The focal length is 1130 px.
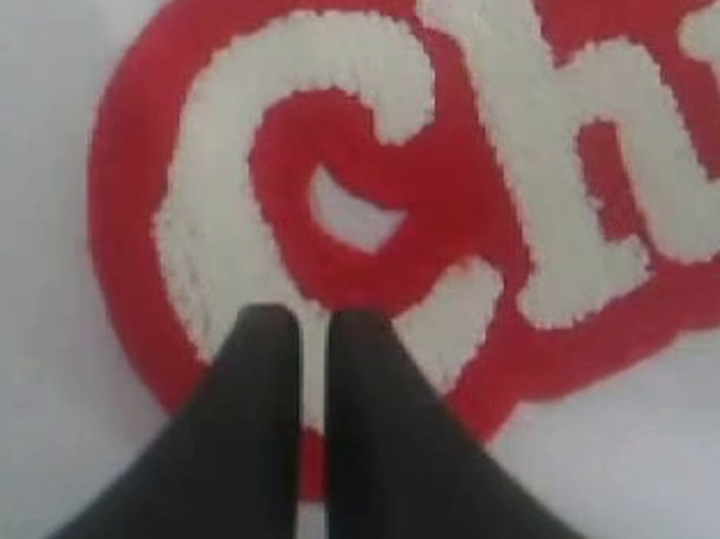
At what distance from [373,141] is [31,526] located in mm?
76

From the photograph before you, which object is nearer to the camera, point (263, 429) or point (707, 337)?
point (263, 429)

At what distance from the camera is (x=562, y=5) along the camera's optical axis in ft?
0.652

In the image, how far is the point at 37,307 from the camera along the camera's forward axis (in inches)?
6.34

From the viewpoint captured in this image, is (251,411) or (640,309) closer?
(251,411)

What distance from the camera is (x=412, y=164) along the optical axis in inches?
7.30

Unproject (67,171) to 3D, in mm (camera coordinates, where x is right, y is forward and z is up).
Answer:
(-43, 164, 14)

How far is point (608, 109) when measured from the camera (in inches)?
7.91

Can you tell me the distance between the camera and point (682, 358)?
0.669 feet

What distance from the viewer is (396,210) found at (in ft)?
0.603

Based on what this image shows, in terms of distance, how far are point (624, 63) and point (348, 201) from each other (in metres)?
0.060

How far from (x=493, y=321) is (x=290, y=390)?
0.316 ft

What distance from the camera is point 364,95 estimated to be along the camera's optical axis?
183 millimetres

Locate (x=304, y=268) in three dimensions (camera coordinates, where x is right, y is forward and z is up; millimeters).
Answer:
(-9, 176, 0)

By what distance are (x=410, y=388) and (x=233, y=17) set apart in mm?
95

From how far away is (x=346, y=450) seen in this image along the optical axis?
0.296 feet

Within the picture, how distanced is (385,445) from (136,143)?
9.4 cm

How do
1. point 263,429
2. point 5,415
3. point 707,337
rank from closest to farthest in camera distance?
point 263,429
point 5,415
point 707,337

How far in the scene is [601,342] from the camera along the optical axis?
19.7 centimetres

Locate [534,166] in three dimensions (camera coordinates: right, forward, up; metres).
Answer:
(0.030, 0.194, 0.018)

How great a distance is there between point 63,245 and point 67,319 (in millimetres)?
11

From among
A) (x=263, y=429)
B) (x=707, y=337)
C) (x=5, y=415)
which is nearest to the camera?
(x=263, y=429)

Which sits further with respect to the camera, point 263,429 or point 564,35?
point 564,35
